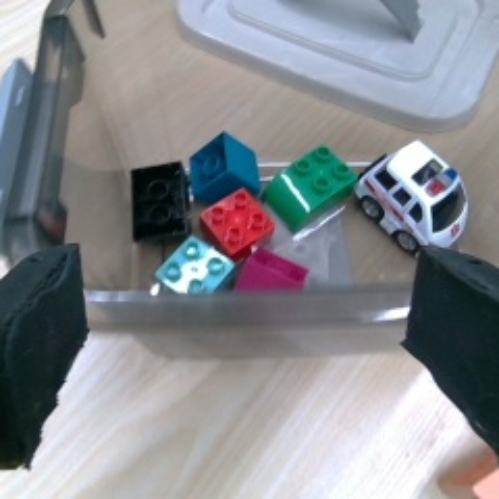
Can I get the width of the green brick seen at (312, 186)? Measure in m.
0.048 m.
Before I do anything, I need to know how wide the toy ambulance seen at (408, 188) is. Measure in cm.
6.3 cm.
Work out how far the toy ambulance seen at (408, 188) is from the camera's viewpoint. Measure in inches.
9.7 in.
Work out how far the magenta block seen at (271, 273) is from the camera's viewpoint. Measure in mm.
232 mm.
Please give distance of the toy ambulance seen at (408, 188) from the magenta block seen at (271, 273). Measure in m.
0.091 m.
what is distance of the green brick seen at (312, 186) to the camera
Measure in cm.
26.6 cm.
